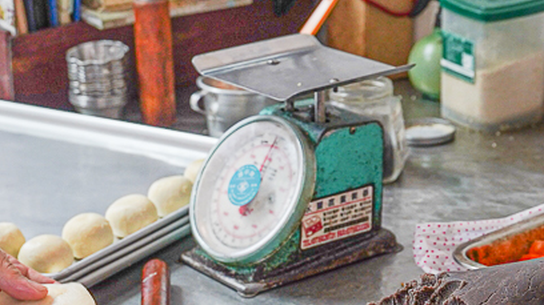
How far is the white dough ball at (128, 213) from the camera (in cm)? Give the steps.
Endpoints: (109, 224), (153, 203)
True size ≈ 7.7 cm
Apparent size = √((153 − 109)² + (224 − 203)²) = 49 px
Focal length ≈ 1050 px
Distance = focal length × true size ÷ apparent size = 1050 × 7.7 ÷ 49 = 165.0 cm
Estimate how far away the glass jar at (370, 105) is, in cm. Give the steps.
Endpoints: (334, 88), (397, 178)
True size ≈ 19.3 cm
Apparent size = √((397 − 334)² + (178 − 88)²) = 110 px
Distance = focal length × true size ÷ apparent size = 1050 × 19.3 ÷ 110 = 184.2 cm
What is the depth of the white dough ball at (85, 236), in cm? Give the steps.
Endpoints: (67, 243), (109, 222)
True size ≈ 7.1 cm
Apparent size = √((109 − 67)² + (243 − 222)²) = 47 px
Distance = focal length × true size ÷ apparent size = 1050 × 7.1 ÷ 47 = 158.6 cm
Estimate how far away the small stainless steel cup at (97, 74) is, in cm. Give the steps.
Endpoints: (102, 39), (102, 116)
True size ≈ 16.2 cm
Apparent size = 116 − 39 = 77 px
Distance = focal length × true size ÷ apparent size = 1050 × 16.2 ÷ 77 = 220.9 cm
